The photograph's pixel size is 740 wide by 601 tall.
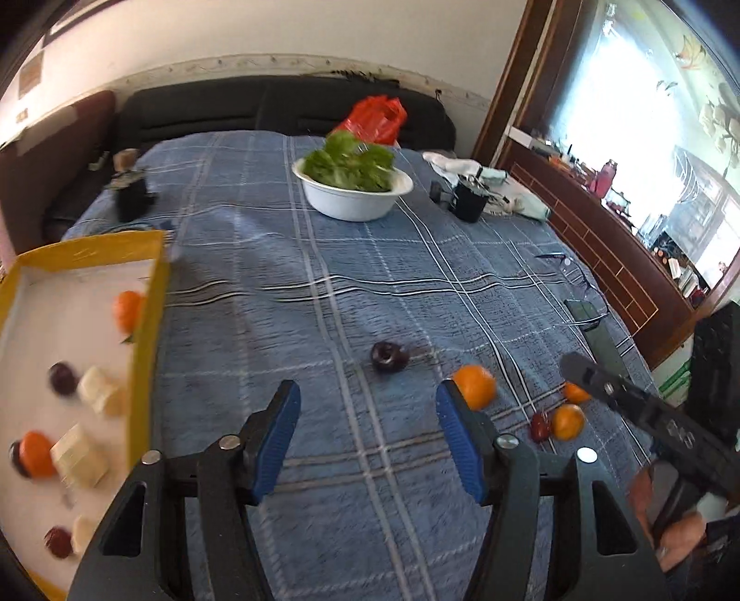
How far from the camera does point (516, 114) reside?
43.75 inches

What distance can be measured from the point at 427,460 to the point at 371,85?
5.288 ft

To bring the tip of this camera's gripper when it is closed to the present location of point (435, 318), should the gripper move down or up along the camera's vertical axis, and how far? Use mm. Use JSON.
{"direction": "up", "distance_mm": 28}

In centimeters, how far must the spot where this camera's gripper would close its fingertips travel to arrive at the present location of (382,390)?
8.1

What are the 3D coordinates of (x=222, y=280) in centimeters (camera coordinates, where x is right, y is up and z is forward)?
(-13.6, 2.9, 23.8)

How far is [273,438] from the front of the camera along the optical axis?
0.084 metres

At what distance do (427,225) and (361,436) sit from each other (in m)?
0.296

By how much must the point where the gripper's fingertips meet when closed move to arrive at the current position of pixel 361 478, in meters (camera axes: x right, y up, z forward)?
(-0.004, -0.074, 0.031)

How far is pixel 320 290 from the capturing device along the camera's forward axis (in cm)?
25.7

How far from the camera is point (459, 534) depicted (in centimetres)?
14.2

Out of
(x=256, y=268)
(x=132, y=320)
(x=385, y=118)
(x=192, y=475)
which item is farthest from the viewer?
(x=385, y=118)

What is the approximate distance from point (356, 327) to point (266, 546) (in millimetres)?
183

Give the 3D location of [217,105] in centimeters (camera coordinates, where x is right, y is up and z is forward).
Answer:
(-72.6, 99.1, 95.3)

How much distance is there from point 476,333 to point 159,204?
16.93 inches

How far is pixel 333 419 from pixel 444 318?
0.486ft

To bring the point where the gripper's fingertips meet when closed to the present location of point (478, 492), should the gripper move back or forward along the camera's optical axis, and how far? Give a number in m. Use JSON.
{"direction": "back", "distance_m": 0.069}

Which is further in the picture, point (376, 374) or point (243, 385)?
point (376, 374)

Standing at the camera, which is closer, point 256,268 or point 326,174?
point 256,268

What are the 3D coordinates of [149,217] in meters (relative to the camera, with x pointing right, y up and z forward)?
(-0.288, 0.124, 0.276)

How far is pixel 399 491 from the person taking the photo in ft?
0.526

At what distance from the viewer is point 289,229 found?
306 mm

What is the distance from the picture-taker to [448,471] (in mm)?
174

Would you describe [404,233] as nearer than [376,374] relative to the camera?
No

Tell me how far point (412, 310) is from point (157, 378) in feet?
0.762

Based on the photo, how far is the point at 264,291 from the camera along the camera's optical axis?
24.4cm

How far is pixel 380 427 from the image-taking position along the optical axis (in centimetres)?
18.7

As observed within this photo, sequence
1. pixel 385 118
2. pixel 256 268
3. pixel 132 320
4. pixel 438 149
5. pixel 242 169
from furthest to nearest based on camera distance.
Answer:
pixel 438 149 > pixel 385 118 > pixel 242 169 > pixel 256 268 > pixel 132 320
